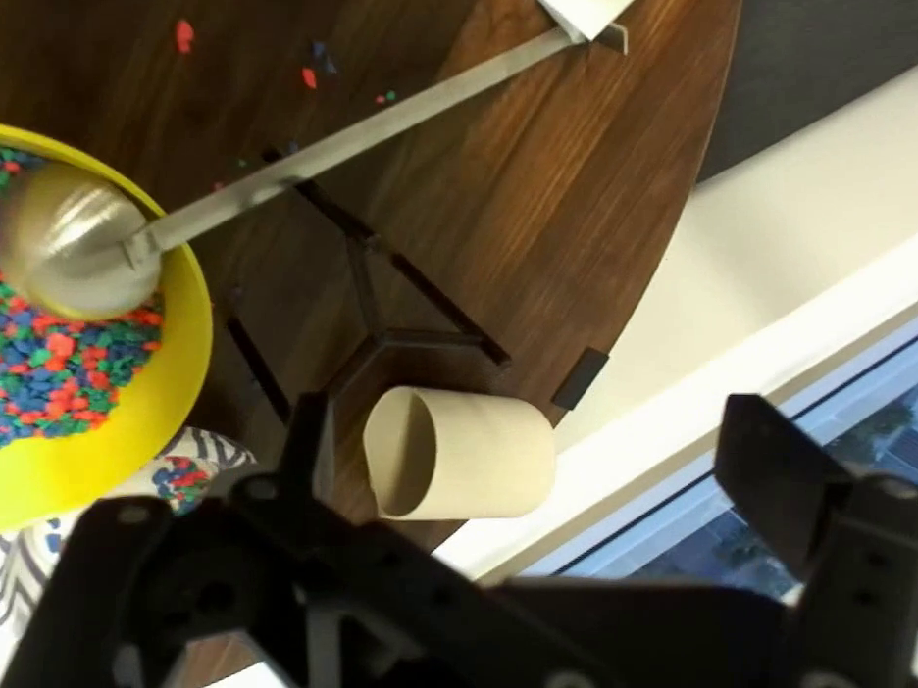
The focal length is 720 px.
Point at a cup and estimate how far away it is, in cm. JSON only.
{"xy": [458, 446], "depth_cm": 41.0}
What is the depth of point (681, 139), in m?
0.456
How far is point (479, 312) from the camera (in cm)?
45.6
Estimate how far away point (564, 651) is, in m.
0.073
